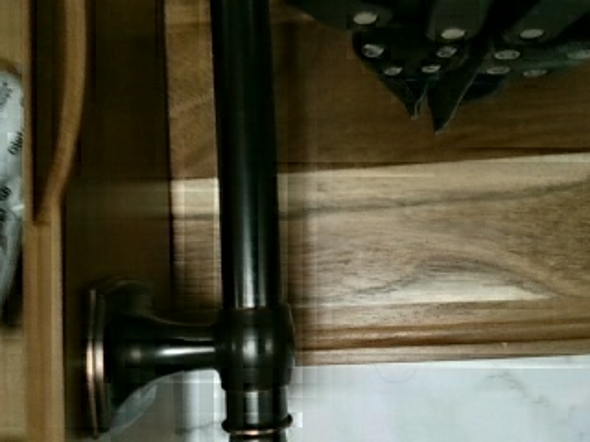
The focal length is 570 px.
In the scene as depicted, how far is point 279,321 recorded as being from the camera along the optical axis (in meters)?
0.198

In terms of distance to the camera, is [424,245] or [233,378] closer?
[233,378]

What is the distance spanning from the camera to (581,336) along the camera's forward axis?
244 mm

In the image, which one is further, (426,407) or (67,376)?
(426,407)

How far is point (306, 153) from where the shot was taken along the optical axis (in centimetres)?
26.5

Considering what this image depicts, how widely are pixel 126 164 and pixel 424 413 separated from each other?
0.573 feet

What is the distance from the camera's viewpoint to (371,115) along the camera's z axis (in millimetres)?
261

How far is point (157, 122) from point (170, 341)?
0.111 m

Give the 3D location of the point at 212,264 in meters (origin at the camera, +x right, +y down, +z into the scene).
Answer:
(-0.038, 0.020, 0.267)

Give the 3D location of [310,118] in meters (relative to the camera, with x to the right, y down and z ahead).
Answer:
(0.007, -0.048, 0.265)

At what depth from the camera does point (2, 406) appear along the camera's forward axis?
0.264m

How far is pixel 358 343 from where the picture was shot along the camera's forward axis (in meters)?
0.258

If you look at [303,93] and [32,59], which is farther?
[303,93]

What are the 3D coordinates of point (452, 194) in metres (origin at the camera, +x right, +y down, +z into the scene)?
(0.071, -0.012, 0.255)

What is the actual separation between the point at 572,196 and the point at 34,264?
0.705ft

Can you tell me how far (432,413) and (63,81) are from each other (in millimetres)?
210

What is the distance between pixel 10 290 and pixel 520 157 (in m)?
0.227

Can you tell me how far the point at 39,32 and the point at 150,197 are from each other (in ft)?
0.271

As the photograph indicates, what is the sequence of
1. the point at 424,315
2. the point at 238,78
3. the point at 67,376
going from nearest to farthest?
1. the point at 67,376
2. the point at 238,78
3. the point at 424,315

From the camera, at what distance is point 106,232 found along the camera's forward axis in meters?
0.207

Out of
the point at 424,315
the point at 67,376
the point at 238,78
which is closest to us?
the point at 67,376

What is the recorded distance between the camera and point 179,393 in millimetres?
275

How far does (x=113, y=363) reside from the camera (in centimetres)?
18.6
